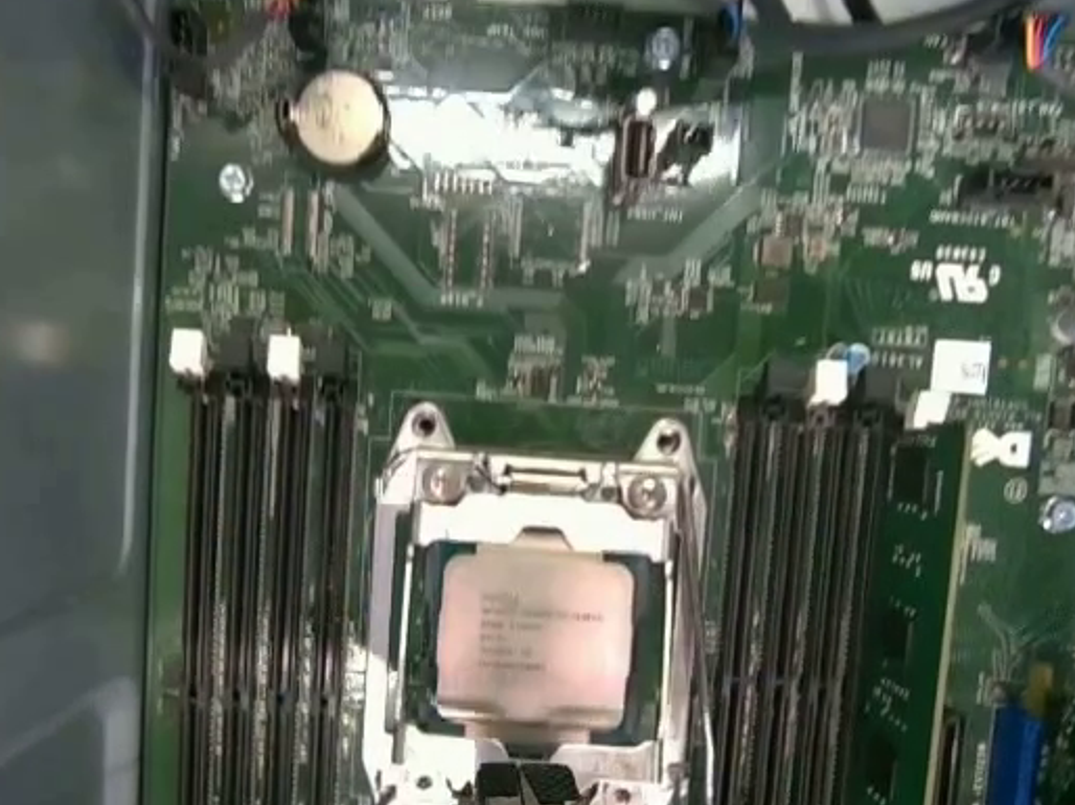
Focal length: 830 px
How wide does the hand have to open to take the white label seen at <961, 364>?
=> 0.013 meters
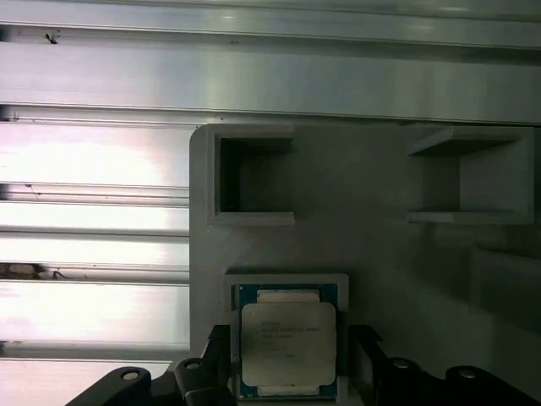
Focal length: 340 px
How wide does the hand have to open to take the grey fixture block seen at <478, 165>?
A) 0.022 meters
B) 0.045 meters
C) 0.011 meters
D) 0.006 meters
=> B) 0.045 meters
